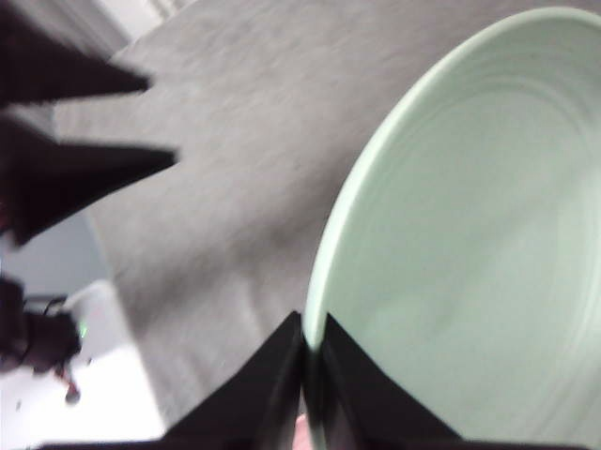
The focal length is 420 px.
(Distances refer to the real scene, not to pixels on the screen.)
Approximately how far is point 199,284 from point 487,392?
0.340 m

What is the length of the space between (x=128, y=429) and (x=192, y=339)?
0.340 ft

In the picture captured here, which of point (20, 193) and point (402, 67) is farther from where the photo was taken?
point (402, 67)

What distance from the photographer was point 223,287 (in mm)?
450

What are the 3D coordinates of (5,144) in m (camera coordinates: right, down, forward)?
(-0.124, -0.032, 0.173)

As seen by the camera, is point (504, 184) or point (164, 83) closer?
point (504, 184)

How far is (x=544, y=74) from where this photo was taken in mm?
155

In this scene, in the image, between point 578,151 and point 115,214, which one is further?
point 115,214

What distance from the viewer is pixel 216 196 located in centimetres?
49.5

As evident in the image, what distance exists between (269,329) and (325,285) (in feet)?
1.097

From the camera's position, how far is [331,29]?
0.541 m

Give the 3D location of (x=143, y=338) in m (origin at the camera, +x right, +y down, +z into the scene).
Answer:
(-0.175, 0.123, 0.452)

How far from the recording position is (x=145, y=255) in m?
0.490

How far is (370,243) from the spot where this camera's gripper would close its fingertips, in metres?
0.034

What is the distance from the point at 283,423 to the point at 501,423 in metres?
0.134

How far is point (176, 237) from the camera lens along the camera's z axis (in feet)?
1.604

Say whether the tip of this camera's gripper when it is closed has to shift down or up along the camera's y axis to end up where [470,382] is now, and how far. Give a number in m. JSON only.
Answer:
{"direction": "down", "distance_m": 0.036}

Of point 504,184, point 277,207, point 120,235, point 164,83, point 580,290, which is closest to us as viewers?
point 504,184

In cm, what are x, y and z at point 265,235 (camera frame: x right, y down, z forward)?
(-4.6, 1.3, 45.9)

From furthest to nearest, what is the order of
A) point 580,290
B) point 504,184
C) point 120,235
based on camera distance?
point 120,235, point 580,290, point 504,184

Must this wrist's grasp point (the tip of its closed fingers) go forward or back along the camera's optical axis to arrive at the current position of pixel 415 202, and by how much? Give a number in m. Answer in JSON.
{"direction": "forward", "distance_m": 0.023}

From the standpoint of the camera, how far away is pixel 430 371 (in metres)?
0.164

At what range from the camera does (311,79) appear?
0.522 m

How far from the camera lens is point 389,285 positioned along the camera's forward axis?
0.486 feet

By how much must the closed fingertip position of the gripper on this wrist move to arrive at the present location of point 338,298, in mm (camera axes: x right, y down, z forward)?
(9, -6, 9)

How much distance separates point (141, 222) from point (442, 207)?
1.421 ft

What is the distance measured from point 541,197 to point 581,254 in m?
0.041
